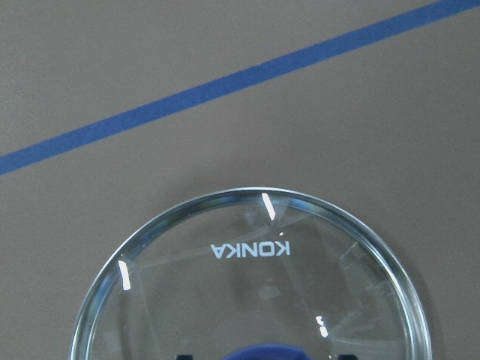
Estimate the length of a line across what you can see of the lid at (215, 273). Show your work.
True span ≈ 16.1 cm
Opposite edges: (100, 273), (404, 273)
Span in the image = 404 − 100 = 304 px
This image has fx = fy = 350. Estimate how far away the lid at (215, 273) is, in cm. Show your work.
Depth = focal length × true span / span in the image = 350 × 16.1 / 304 = 18.5 cm
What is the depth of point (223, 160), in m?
0.193
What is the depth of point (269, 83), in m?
0.194
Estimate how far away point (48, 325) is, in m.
0.192
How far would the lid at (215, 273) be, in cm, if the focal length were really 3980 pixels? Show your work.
Depth = focal length × true span / span in the image = 3980 × 16.1 / 304 = 210.8 cm
